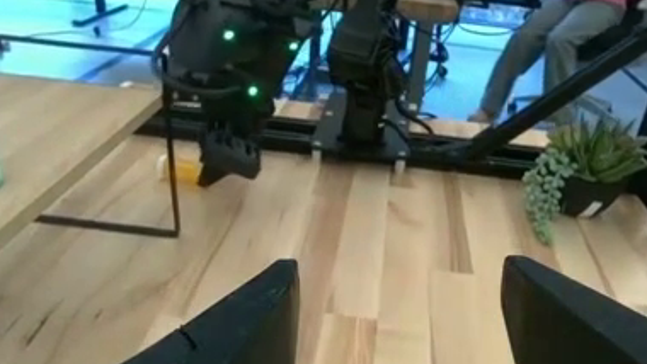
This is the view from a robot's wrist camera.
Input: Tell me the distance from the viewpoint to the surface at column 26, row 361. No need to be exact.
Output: About 40 centimetres.
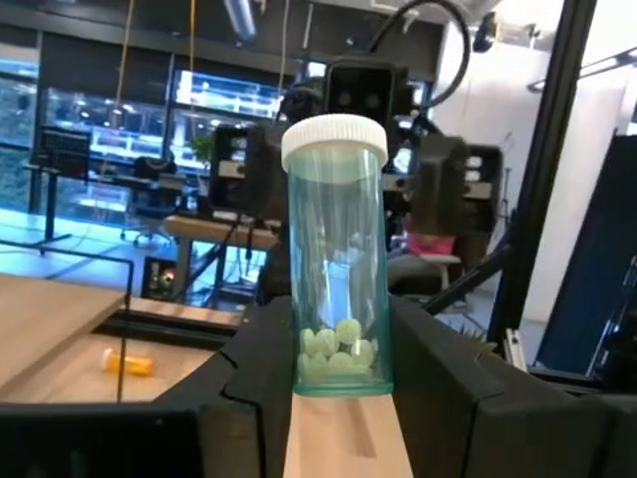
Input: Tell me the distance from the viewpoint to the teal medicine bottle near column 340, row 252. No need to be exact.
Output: About 10 centimetres.
